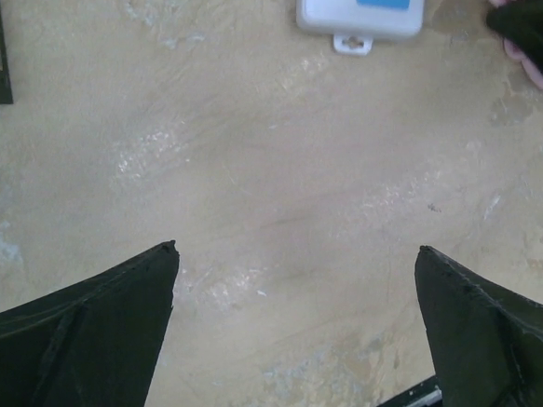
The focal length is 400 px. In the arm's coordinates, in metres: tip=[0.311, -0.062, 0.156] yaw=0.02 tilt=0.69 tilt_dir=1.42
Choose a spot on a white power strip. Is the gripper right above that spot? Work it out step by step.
White power strip: pixel (359, 6)
Spot straight below the gripper: (276, 188)
Error right in the picture ≈ 0.049 m
Error up in the picture ≈ 0.117 m
Picture right, in the arm's axes = (cos(yaw), sin(yaw)) = (cos(0.02), sin(0.02)) = (1.000, 0.020)
Picture up, in the arm's axes = (-sin(yaw), cos(yaw)) = (-0.020, 1.000)
Move = error right × picture right + error up × picture up = 0.049 × (1.000, 0.020) + 0.117 × (-0.020, 1.000) = (0.047, 0.118) m
New position = tip + move = (0.311, -0.062) + (0.047, 0.118) = (0.358, 0.056) m
Distance to move = √(0.047² + 0.118²) = 0.127 m
Lined up (within 0.02 m)? 0.127 ≥ 0.02, so no
